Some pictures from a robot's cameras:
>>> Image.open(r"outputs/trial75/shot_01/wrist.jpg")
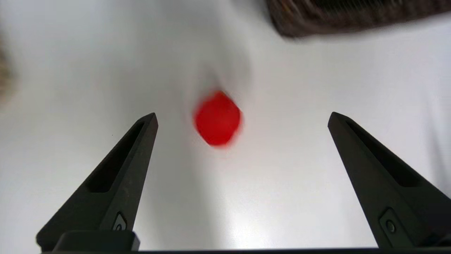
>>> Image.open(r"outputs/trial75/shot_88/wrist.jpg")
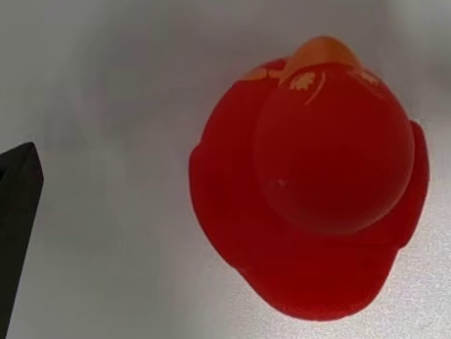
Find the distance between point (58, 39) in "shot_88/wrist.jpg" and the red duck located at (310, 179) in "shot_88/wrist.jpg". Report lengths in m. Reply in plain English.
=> Straight-line distance, point (58, 39) in "shot_88/wrist.jpg" to the red duck located at (310, 179) in "shot_88/wrist.jpg": 0.062 meters.
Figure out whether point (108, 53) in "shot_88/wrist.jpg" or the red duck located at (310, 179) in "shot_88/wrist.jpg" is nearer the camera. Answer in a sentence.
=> Measured from the camera, the closer of the red duck located at (310, 179) in "shot_88/wrist.jpg" and point (108, 53) in "shot_88/wrist.jpg" is the red duck located at (310, 179) in "shot_88/wrist.jpg".
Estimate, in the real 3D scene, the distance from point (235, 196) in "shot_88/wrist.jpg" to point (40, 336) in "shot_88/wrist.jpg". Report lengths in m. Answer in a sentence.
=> The Euclidean distance from point (235, 196) in "shot_88/wrist.jpg" to point (40, 336) in "shot_88/wrist.jpg" measures 0.060 meters.
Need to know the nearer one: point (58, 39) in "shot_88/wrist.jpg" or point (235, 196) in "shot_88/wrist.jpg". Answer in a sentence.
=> Of point (58, 39) in "shot_88/wrist.jpg" and point (235, 196) in "shot_88/wrist.jpg", the shallower in depth is point (235, 196) in "shot_88/wrist.jpg".
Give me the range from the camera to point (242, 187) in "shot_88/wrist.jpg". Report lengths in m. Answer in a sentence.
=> Seen from the camera, point (242, 187) in "shot_88/wrist.jpg" lies at a depth of 0.105 meters.
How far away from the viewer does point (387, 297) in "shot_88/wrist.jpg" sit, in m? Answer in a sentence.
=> Point (387, 297) in "shot_88/wrist.jpg" is at a depth of 0.142 meters.
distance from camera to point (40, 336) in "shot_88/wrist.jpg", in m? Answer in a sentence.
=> From the lens, point (40, 336) in "shot_88/wrist.jpg" is about 0.136 meters away.
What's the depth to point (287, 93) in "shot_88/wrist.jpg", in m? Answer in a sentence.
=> From the lens, point (287, 93) in "shot_88/wrist.jpg" is about 0.096 meters away.
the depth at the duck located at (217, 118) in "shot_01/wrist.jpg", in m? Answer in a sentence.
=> The distance from the camera to the duck located at (217, 118) in "shot_01/wrist.jpg" is 0.195 meters.
